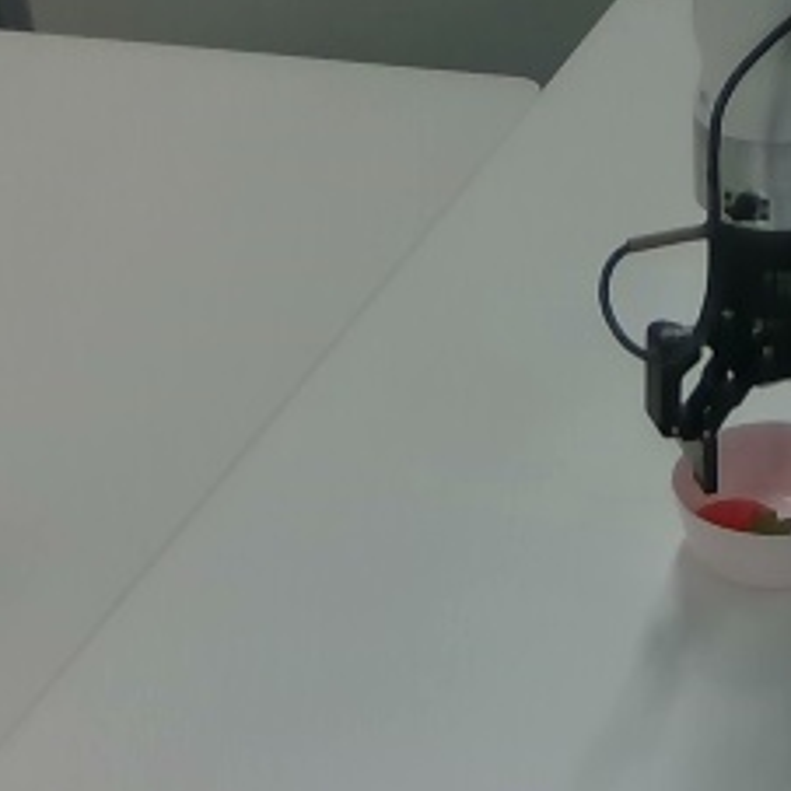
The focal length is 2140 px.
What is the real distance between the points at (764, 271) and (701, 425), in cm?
10.3
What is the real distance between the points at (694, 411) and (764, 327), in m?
0.062
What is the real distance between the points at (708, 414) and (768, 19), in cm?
22.9
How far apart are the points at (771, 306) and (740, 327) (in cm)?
3.3
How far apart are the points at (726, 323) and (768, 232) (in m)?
0.060
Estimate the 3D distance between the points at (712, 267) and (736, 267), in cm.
2.3
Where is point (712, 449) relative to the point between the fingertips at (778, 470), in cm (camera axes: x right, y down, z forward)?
-4.0, -1.0, -3.3
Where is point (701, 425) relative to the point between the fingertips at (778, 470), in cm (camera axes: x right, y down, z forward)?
-4.7, -2.2, -4.6
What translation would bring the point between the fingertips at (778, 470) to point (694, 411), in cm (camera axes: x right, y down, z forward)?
-5.0, -3.0, -3.9
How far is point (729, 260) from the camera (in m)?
1.083
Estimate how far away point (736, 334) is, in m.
1.115
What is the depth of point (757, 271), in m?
1.075
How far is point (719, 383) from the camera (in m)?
1.138
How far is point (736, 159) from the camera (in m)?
1.037
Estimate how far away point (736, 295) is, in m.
1.091
